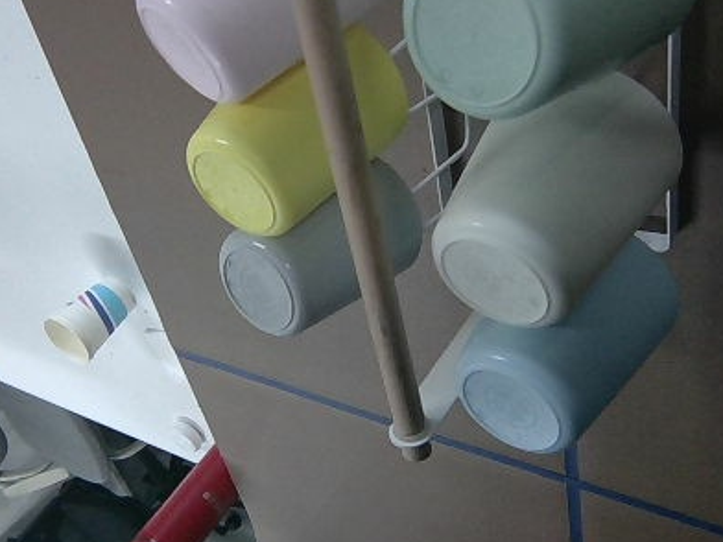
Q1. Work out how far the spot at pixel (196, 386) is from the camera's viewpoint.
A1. 86.5 cm

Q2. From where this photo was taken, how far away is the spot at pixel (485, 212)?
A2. 30.0 cm

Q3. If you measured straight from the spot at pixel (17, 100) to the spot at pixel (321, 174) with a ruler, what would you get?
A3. 65.3 cm

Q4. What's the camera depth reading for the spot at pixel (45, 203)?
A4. 100.5 cm

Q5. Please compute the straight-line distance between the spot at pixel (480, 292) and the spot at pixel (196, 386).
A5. 58.9 cm

